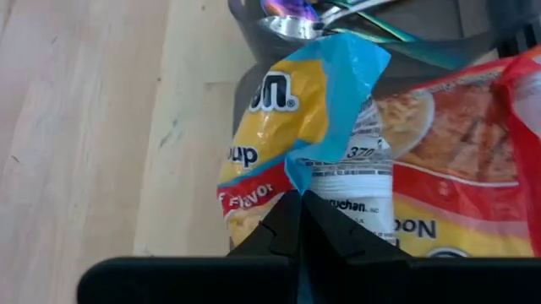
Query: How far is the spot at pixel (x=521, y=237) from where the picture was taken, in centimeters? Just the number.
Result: 10.9
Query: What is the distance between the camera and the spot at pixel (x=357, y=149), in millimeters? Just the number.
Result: 112
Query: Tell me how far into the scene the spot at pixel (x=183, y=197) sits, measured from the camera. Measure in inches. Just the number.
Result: 9.0
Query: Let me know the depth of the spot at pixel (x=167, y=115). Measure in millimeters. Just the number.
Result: 252
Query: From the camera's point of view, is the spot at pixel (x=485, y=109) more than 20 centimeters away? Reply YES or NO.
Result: NO
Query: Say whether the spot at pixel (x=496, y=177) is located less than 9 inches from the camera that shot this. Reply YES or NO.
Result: YES
